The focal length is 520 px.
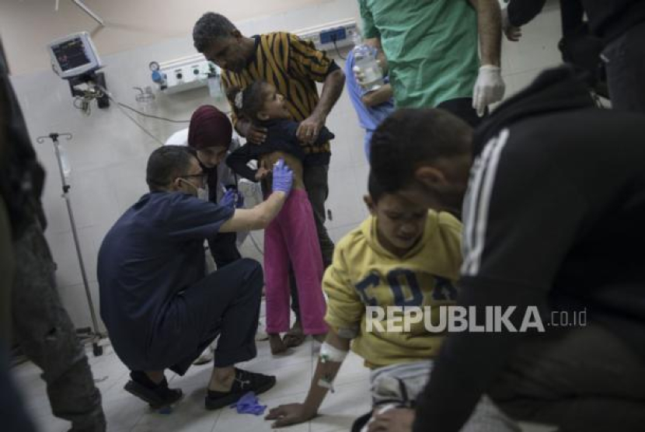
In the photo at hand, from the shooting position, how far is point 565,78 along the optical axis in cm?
79

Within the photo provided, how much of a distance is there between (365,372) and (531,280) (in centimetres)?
109

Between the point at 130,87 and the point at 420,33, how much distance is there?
2.42 metres

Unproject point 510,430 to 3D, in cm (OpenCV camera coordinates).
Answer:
(35, 40, 96)

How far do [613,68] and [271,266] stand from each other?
143 centimetres

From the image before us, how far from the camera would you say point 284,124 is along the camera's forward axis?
207 centimetres

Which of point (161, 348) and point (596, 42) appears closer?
point (596, 42)

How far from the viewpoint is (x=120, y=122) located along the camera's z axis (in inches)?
139

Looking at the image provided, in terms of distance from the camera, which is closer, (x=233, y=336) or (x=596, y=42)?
(x=596, y=42)

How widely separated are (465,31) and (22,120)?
1336mm

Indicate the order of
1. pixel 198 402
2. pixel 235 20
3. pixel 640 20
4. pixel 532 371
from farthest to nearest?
pixel 235 20 → pixel 198 402 → pixel 640 20 → pixel 532 371

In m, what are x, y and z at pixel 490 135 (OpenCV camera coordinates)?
(0.25, -0.12, 0.78)

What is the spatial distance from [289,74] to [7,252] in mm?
1660

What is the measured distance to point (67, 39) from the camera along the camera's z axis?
10.3 feet

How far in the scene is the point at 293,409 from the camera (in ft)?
4.83

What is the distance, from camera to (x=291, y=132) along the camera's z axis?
6.73 feet

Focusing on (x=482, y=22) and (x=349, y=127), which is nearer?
(x=482, y=22)

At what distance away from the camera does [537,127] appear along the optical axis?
72 centimetres

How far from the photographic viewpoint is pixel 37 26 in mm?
3492

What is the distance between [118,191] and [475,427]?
3147mm

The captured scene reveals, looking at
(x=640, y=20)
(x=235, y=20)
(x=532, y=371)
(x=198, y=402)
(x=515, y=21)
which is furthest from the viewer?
(x=235, y=20)

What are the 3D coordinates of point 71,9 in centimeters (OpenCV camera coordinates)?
(-169, -139, 348)

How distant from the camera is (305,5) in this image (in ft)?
11.0
